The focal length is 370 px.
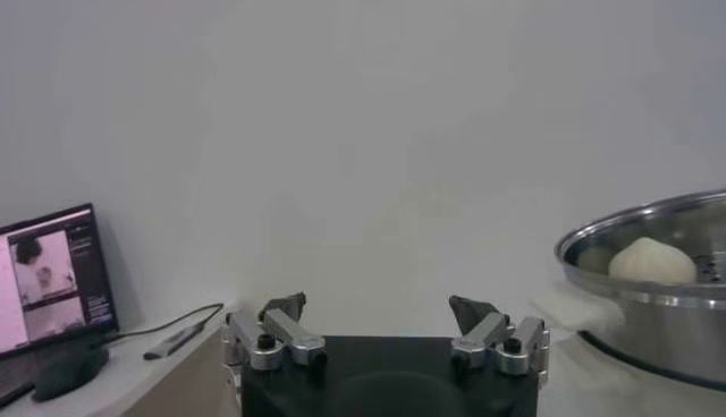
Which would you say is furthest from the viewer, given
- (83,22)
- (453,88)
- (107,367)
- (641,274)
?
(83,22)

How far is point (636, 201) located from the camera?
638mm

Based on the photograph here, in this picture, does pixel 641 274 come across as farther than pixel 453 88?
No

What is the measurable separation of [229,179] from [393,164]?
0.31 m

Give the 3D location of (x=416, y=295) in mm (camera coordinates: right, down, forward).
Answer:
(96, 157, 688)

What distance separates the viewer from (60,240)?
28.06 inches

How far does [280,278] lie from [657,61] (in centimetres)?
75.5

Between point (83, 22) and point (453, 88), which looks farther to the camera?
point (83, 22)

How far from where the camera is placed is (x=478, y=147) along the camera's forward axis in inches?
25.94

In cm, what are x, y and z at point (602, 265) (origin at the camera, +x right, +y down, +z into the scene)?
(27.4, 6.4, 42.6)

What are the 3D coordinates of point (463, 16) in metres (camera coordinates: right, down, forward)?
(0.171, -0.336, 0.643)

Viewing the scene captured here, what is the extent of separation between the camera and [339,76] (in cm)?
67.2

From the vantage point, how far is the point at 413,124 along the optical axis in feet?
2.19

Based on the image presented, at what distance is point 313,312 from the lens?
2.323 ft

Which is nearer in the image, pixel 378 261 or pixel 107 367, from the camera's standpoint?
pixel 107 367

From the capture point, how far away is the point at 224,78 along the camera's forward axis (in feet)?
2.27

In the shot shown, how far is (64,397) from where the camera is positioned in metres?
0.45

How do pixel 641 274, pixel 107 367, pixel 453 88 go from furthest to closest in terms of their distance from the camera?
1. pixel 453 88
2. pixel 107 367
3. pixel 641 274

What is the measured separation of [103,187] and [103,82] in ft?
0.67

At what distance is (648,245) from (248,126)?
2.077 ft

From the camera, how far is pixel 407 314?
692 millimetres

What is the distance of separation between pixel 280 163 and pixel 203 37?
276 mm

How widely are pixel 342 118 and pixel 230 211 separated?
0.27 m
